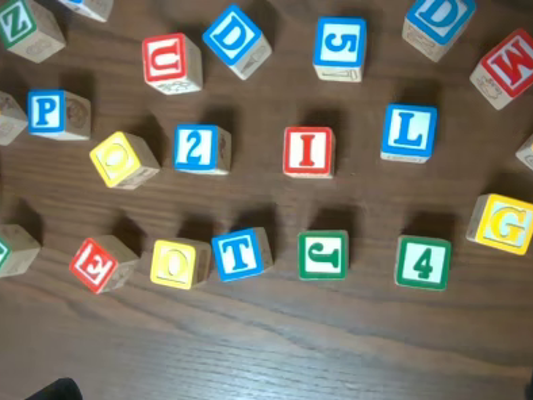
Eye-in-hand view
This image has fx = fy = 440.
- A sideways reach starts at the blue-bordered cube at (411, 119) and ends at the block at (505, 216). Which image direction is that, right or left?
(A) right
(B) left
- (A) right
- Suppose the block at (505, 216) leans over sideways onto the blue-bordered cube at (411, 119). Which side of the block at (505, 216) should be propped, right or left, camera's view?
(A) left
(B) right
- (A) left
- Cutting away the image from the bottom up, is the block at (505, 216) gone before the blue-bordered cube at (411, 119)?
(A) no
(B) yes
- (B) yes
